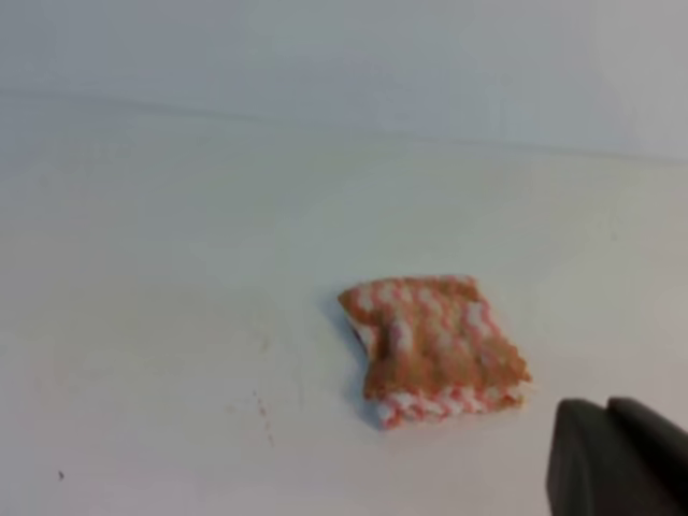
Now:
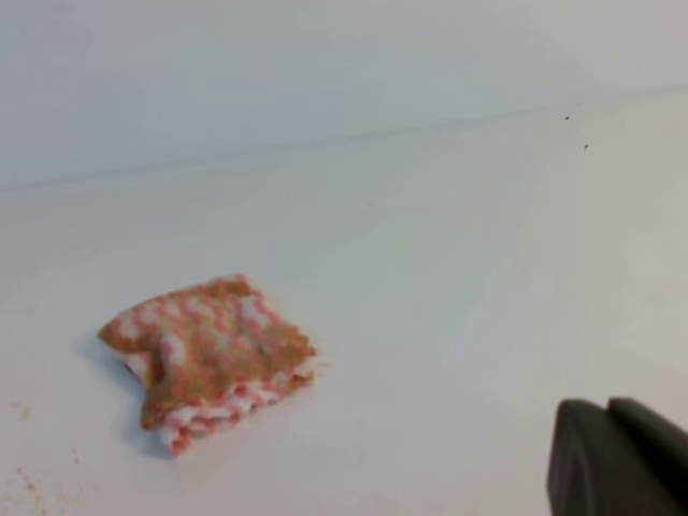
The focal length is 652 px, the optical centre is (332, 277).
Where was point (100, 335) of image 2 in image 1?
[339, 299]
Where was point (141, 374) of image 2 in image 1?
[368, 346]
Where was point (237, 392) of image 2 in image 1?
[452, 395]
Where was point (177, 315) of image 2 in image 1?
[410, 302]
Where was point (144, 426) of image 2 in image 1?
[365, 395]
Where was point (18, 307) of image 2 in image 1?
[273, 248]
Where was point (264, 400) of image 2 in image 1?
[474, 409]
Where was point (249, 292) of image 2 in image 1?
[477, 299]
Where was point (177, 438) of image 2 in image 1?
[392, 417]
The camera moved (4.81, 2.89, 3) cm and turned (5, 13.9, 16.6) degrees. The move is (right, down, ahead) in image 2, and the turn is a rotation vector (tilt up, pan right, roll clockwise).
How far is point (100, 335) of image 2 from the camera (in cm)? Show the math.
Match in image 1: (339, 299)
Lens distortion: small
With the camera's turn undone = (339, 299) rotated by (-5, -13.9, -16.6) degrees = (194, 377)
Shift in x = 194 - 100 = 94 px
Pixels from centre = 194 - 332 = -138 px
Depth = (focal length × move right - pixels from centre × move ahead) / shift = (652 × 4.81 - (-138) × 3) / 94 = (3136.12 - (-414)) / 94 = 3550.12 / 94 = 37.8 cm
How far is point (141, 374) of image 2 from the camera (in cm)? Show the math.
Match in image 1: (368, 346)
Lens distortion: small
With the camera's turn undone = (368, 346) rotated by (-5, -13.9, -16.6) degrees = (237, 415)
Shift in x = 237 - 141 = 96 px
Pixels from centre = 237 - 332 = -95 px
Depth = (focal length × move right - pixels from centre × move ahead) / shift = (652 × 4.81 - (-95) × 3) / 96 = (3136.12 - (-285)) / 96 = 3421.12 / 96 = 35.6 cm
